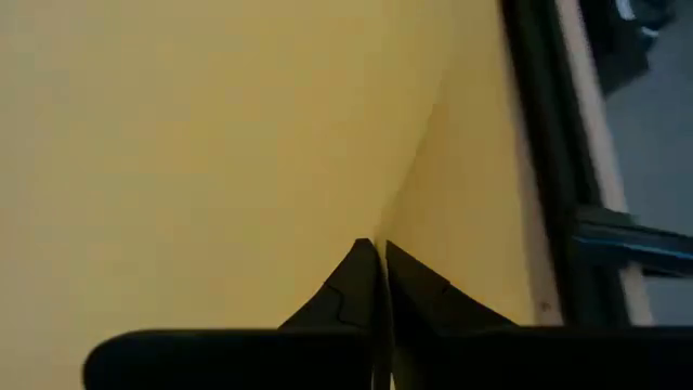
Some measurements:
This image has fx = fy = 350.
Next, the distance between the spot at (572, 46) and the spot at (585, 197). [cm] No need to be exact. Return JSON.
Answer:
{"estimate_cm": 8}
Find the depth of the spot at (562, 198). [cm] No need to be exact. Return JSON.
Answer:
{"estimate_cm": 17}
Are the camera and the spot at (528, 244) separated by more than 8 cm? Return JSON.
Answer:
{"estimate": true}
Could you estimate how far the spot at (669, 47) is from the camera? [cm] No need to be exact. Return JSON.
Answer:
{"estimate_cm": 104}
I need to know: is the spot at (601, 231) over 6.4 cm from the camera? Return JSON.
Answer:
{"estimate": true}
